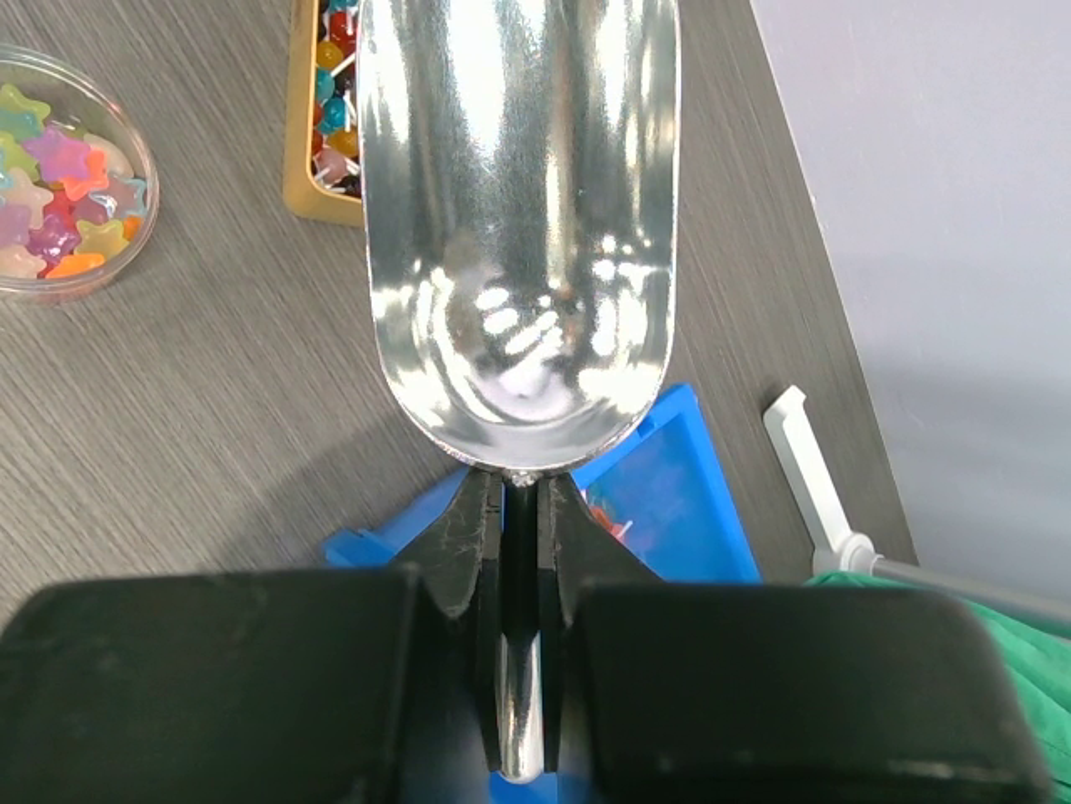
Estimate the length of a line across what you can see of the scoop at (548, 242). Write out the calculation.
Physical span ≈ 6.0 cm
Edge pixels: (367, 242), (675, 242)
Span in the image = 675 − 367 = 308 px
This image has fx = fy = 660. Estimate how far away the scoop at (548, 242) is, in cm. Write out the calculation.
Depth = focal length × physical span / span in the image = 660 × 6.0 / 308 = 12.9 cm
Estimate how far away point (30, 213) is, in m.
0.247
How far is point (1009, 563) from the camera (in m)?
0.615
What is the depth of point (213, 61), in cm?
30.9
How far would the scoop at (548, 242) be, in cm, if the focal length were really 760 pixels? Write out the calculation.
Depth = focal length × physical span / span in the image = 760 × 6.0 / 308 = 14.8 cm
